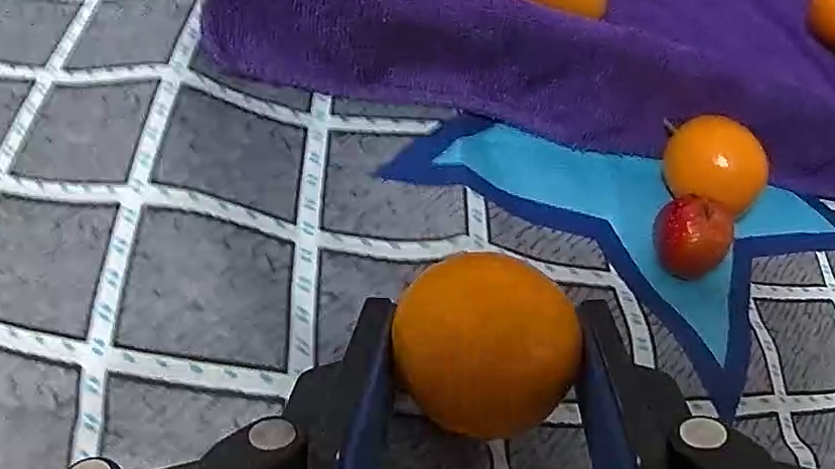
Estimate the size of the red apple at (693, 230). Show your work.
True size ≈ 2.3 cm
Edges: (672, 274), (709, 199)
Apparent size = sqrt((709 - 672)^2 + (274 - 199)^2) = 84 px
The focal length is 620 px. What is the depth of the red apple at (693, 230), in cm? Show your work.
Depth = focal length * true size / apparent size = 620 * 2.3 / 84 = 17.0 cm
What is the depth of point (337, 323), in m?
0.126
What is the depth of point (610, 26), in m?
0.169
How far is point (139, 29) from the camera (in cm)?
16.1
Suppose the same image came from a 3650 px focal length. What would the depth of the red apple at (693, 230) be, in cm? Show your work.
Depth = focal length * true size / apparent size = 3650 * 2.3 / 84 = 99.9 cm
